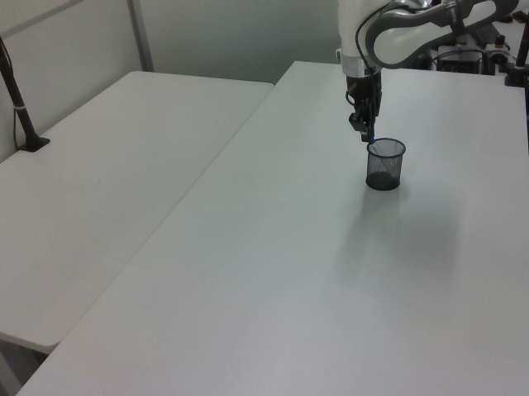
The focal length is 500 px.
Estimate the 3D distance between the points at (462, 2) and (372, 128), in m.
0.393
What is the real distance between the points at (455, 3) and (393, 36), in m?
0.111
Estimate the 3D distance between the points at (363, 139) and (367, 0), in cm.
32.9
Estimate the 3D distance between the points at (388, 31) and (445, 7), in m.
0.099
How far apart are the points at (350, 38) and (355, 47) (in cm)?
2.1
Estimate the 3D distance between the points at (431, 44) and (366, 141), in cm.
33.0
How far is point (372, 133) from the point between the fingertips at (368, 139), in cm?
1.7
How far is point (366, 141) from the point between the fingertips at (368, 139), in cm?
2.2
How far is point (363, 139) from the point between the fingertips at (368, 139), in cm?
2.5
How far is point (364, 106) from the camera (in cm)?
111.3
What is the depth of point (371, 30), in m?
0.920
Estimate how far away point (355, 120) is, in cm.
111.0
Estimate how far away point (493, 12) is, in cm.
83.6
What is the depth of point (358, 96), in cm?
109.9
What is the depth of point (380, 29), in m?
0.902
